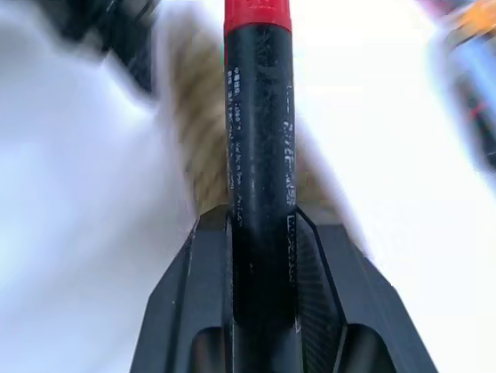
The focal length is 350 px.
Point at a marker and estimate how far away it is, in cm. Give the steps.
Location: (260, 110)
Edges: (229, 186), (295, 185)
Apparent span = √((295 − 229)² + (186 − 185)²) = 66 px
True span ≈ 1.7 cm
Depth = focal length × true span / apparent span = 350 × 1.7 / 66 = 9.0 cm
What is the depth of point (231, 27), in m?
0.090
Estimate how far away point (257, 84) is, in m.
0.087
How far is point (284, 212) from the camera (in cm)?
8.8
